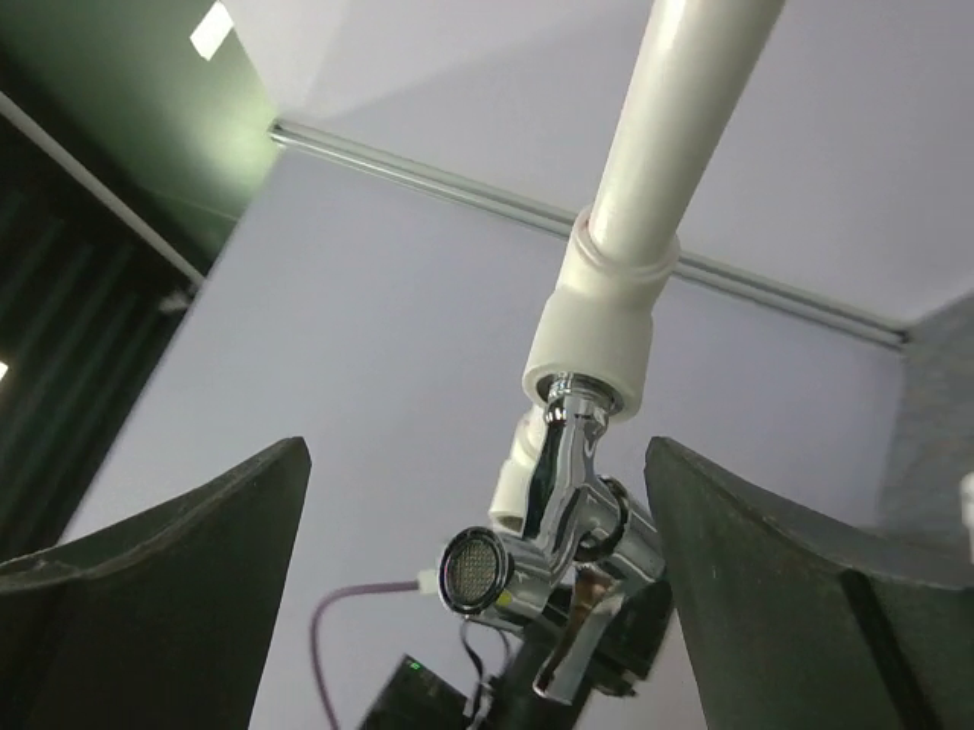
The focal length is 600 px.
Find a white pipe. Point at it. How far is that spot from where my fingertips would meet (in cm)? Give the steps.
Where the fingertips would meet: pixel (476, 449), depth ≈ 14.9 cm
White pipe: pixel (702, 44), depth ≈ 11.9 cm
Ahead = object depth - fingertip depth = 11.9 - 14.9 = -3.0 cm
Right of the fingertips ≈ 4.6 cm
Down from the fingertips ≈ -8.6 cm
Distance = sqrt(ahead^2 + right^2 + down^2) = sqrt((-3.0)^2 + 4.6^2 + (-8.6)^2) = 10.2 cm
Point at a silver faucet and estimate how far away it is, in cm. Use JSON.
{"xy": [583, 523], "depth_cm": 16.4}
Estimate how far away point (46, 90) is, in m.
1.593
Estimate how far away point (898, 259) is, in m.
0.670
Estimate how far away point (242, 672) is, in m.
0.108
